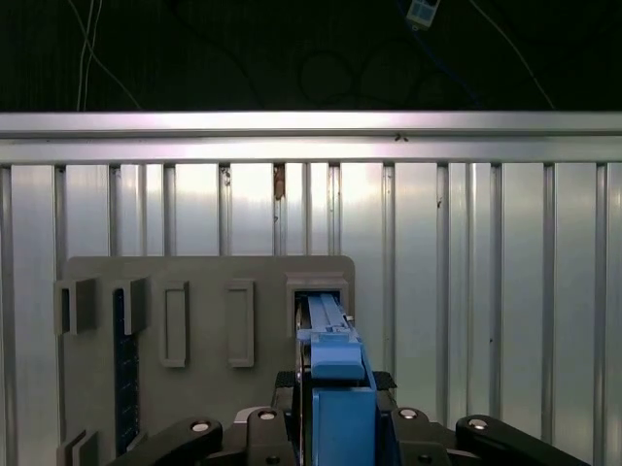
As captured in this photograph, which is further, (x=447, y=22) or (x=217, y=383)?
(x=447, y=22)

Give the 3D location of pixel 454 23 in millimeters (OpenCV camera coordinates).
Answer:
(422, -620, 1107)

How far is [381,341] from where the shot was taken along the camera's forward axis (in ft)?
0.93

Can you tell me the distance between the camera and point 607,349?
0.29 meters

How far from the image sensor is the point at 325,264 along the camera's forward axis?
0.28 m

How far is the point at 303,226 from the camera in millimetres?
283

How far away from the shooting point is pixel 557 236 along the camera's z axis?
28.5 cm

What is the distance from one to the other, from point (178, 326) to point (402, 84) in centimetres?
105.1

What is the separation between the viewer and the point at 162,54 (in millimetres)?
1105

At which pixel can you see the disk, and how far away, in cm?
[335, 364], 12.8 cm

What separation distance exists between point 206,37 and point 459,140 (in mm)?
1046

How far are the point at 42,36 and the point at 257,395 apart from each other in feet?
4.28

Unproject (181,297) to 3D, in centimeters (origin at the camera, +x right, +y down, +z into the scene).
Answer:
(-8.7, 4.1, 26.4)

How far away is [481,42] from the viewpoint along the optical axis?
1.11 metres

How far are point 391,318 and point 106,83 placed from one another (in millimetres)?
1161

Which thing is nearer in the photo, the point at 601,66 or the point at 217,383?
the point at 217,383

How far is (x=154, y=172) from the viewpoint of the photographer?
28.0 centimetres

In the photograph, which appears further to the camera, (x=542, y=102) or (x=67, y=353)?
(x=542, y=102)
